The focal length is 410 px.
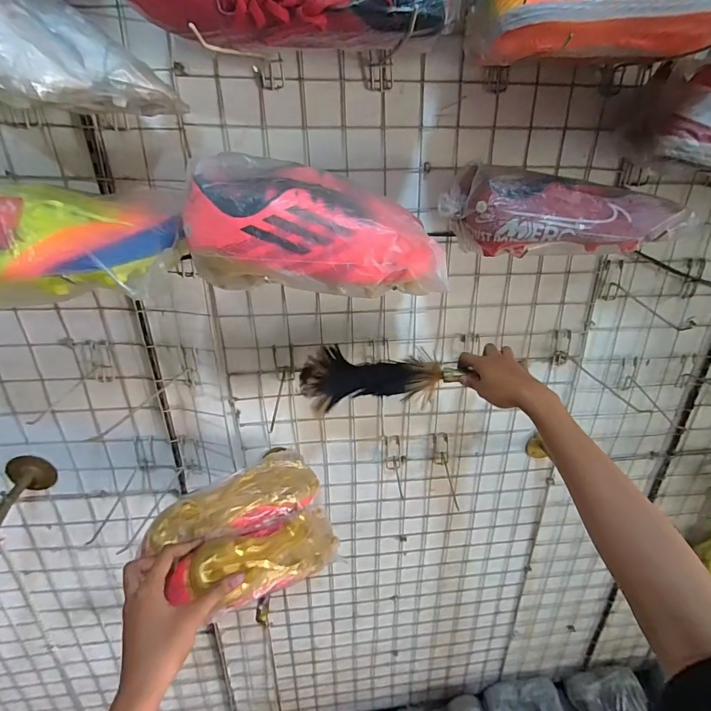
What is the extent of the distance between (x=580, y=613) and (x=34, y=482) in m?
1.243

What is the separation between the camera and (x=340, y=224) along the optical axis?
383 mm

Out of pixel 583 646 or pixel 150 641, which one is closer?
pixel 150 641

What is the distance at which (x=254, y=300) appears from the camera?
620mm

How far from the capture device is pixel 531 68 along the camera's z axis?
1.561ft

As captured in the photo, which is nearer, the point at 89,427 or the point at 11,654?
the point at 89,427

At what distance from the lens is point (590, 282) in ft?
2.058

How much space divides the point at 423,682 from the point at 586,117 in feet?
4.496

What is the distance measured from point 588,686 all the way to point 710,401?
3.005ft

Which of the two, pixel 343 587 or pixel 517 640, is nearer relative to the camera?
pixel 343 587

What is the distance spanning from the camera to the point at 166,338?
634 mm

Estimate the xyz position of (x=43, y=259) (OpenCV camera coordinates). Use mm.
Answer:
(-268, -85, 369)

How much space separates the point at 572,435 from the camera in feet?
1.298

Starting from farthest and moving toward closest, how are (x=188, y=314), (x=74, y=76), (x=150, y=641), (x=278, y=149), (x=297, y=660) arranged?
(x=297, y=660), (x=188, y=314), (x=278, y=149), (x=150, y=641), (x=74, y=76)

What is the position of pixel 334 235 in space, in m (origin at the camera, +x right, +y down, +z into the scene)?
(-0.019, -0.117, 0.388)

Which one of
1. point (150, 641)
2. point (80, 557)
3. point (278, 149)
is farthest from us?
point (80, 557)

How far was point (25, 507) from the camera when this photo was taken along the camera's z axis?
793 mm

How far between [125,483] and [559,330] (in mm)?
799

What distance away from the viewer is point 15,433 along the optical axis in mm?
713

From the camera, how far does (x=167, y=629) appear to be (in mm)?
424

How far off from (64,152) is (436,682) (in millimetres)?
1438

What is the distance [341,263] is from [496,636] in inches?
44.40

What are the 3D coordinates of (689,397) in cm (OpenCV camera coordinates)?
(64.3, 7.8, 75.1)
